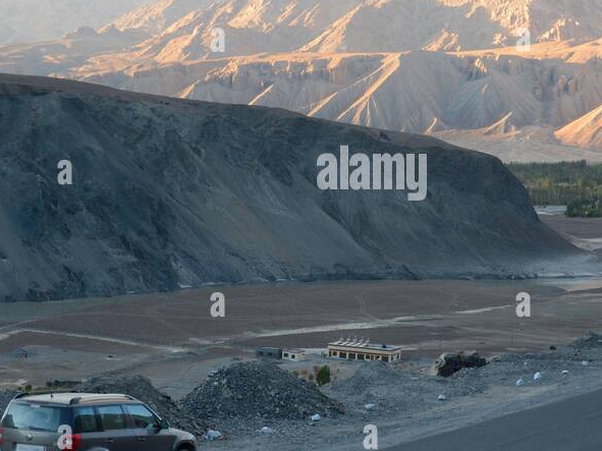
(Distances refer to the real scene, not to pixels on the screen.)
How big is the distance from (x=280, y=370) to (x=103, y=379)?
3.76 m

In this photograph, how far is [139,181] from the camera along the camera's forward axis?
68.1 metres

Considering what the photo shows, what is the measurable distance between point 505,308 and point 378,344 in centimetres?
1837

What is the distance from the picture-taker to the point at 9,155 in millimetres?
63971

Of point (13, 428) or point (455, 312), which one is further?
point (455, 312)

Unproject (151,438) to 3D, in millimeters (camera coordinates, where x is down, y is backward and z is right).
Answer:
(2890, -16967, -2026)

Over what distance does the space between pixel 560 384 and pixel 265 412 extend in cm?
884

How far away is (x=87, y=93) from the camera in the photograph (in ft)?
246

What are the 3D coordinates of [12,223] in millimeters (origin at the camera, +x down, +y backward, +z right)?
(-98, -60232, -13780)

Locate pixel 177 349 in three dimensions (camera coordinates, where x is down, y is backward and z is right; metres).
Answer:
(4.24, -42.58, -4.19)

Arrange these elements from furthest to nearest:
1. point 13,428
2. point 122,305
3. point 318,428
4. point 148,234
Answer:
point 148,234
point 122,305
point 318,428
point 13,428

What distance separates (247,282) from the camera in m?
66.6

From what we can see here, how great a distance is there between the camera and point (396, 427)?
23215 mm

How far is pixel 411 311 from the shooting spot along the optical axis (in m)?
57.6

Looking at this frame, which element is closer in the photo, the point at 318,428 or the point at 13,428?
the point at 13,428

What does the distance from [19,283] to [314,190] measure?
27.4m

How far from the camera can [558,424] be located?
23071mm

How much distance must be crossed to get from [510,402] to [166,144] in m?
49.8

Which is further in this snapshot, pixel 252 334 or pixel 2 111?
pixel 2 111

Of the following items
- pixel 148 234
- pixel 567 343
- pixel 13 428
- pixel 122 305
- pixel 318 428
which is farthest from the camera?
pixel 148 234

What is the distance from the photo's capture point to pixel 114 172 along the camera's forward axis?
67.5 metres

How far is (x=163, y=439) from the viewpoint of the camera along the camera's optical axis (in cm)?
1718

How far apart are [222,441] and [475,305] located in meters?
40.5
